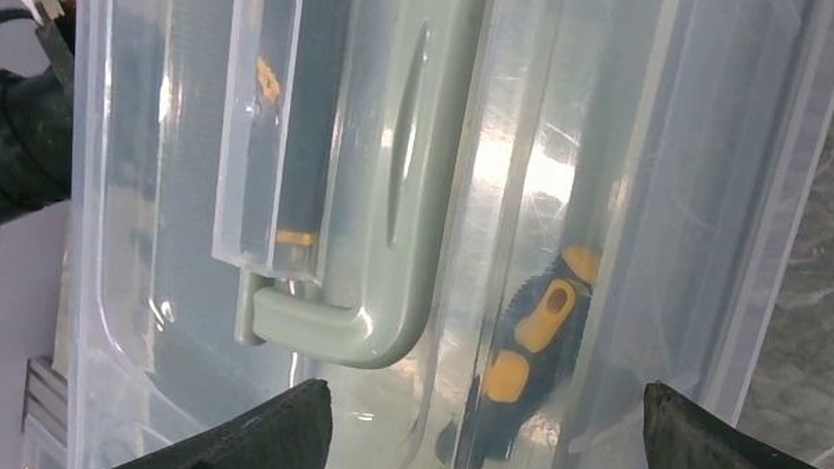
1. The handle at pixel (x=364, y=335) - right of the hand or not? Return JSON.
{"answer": false}
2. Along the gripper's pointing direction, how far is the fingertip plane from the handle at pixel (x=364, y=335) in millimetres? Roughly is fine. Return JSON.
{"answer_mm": 8}
